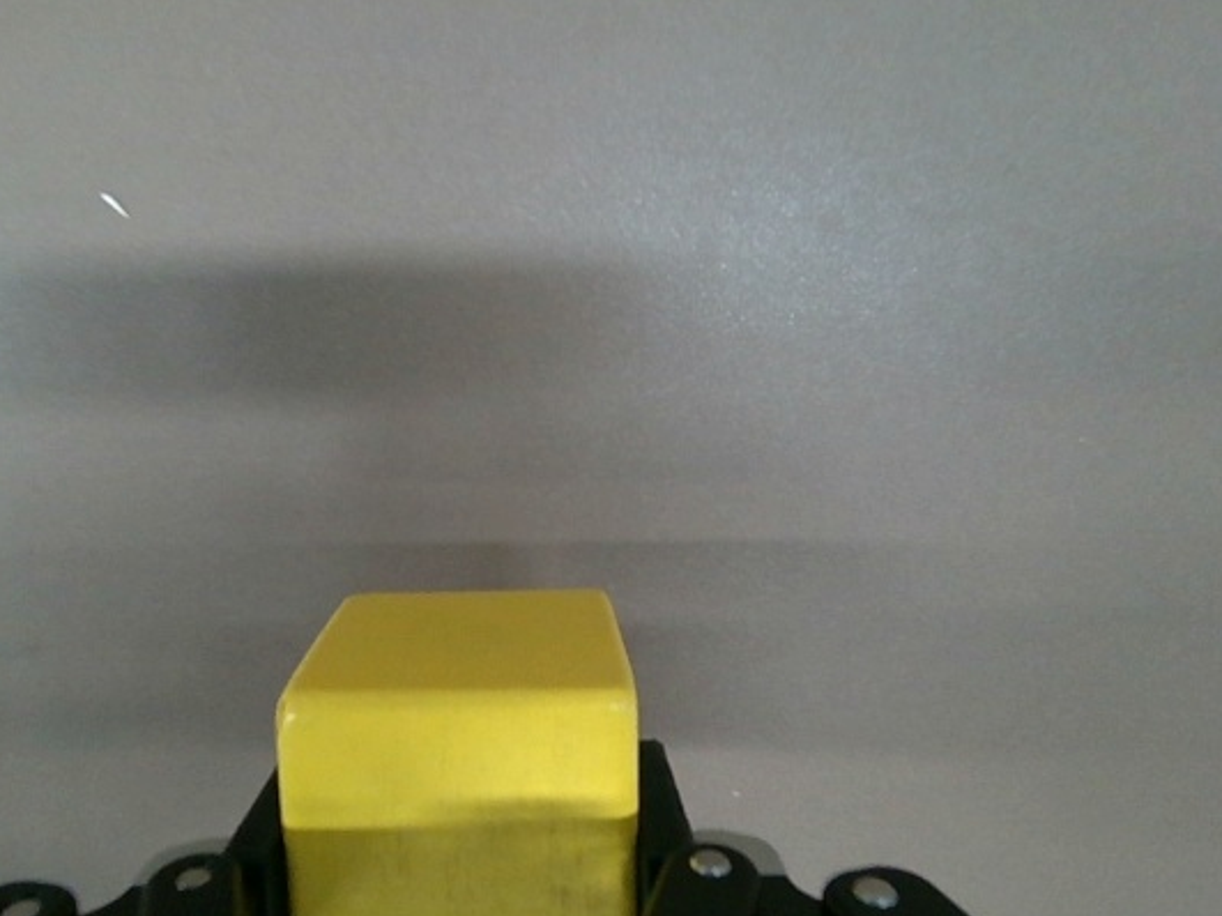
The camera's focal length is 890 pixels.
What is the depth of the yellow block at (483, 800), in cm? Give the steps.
Real size ≈ 4.7 cm
Edge pixels: (281, 800), (636, 800)
Apparent size = 636 − 281 = 355 px
Distance from the camera = focal length × real size / apparent size = 890 × 4.7 / 355 = 11.8 cm
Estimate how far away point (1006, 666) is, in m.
0.21
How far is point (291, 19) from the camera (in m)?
0.19
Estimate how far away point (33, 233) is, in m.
0.20
